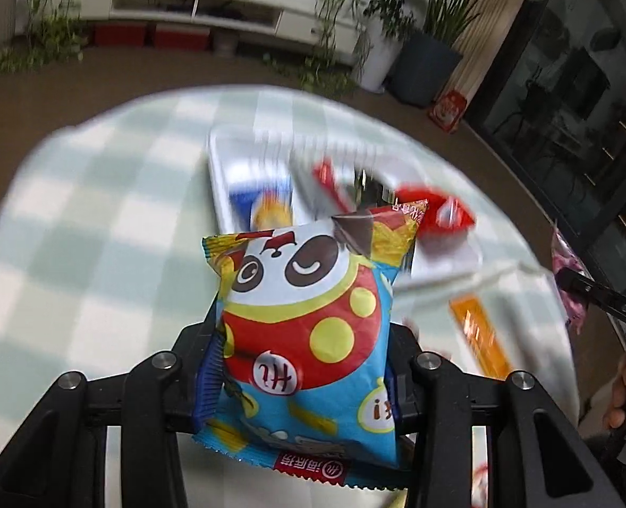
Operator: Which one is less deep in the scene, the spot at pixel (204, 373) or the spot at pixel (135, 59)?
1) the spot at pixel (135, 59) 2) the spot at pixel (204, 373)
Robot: 2
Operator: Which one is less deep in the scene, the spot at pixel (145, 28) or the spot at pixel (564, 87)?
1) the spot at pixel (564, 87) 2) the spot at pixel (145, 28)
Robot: 2
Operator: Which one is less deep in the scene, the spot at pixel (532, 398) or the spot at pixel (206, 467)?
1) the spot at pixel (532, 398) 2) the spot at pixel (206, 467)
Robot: 1
